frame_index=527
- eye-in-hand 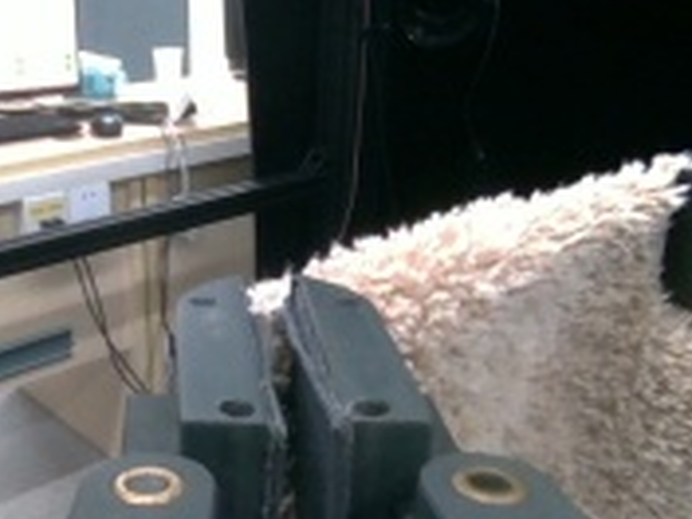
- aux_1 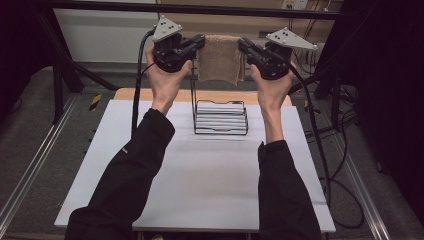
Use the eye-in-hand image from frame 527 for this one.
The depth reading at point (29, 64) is 167 cm.
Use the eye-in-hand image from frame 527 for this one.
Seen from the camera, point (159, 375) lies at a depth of 170 cm.
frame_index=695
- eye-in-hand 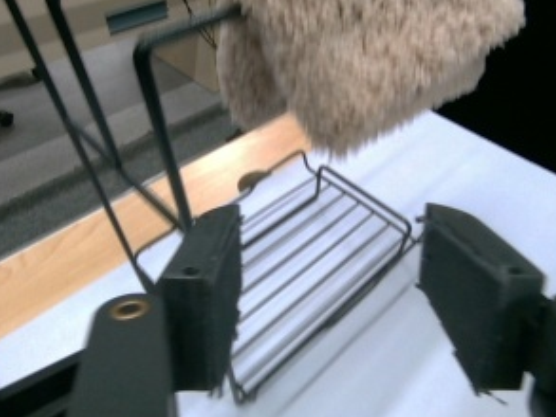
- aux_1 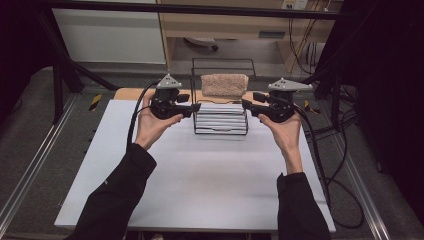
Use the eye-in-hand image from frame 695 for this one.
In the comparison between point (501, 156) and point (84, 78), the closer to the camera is point (84, 78).
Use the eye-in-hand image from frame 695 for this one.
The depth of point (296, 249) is 39 cm.
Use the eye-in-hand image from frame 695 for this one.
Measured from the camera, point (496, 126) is 125 cm away.
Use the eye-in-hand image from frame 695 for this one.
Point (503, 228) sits 41 cm from the camera.
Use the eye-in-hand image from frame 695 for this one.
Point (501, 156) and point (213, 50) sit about 131 cm from each other.
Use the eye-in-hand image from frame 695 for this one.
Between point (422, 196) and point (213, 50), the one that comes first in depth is point (422, 196).
